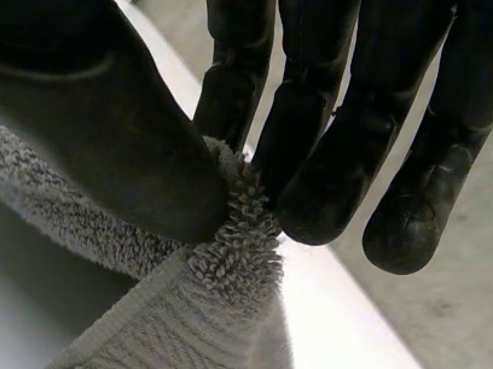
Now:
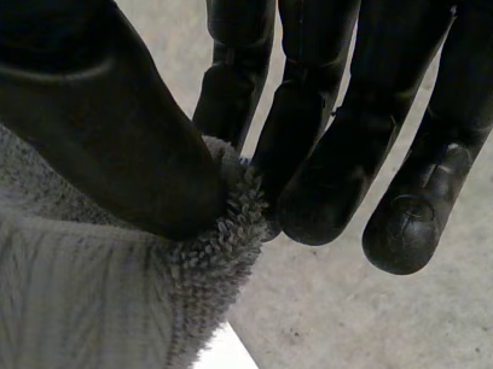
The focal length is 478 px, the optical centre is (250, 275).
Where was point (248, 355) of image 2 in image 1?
[391, 330]
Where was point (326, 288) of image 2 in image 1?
[479, 255]
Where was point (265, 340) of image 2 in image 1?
[409, 314]
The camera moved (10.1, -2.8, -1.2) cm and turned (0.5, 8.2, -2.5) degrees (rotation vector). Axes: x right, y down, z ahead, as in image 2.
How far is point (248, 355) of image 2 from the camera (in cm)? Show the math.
Same point in image 1: (391, 330)
Lens distortion: small
With the camera's turn undone = (391, 330) rotated by (-0.5, -8.2, 2.5) degrees = (317, 337)
Parallax in x = 317 − 248 = 69 px
Pixels from centre = 317 − 250 = 67 px
Depth = (focal length × move right − pixels from centre × move ahead) / parallax = (478 × 10.1 − 67 × (-1.2)) / 69 = (4827.8 − (-80.4)) / 69 = 4908.2 / 69 = 71.1 cm
